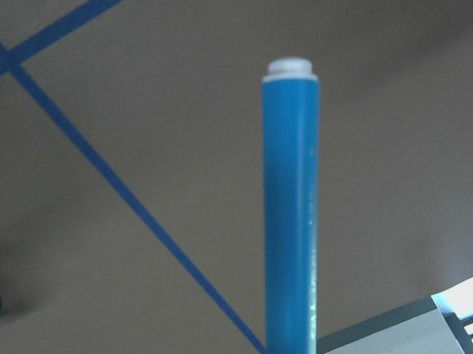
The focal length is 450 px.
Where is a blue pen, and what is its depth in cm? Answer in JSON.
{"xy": [290, 83], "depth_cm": 9.6}
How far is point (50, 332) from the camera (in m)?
0.48
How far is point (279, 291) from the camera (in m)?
0.11
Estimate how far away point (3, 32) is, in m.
0.29
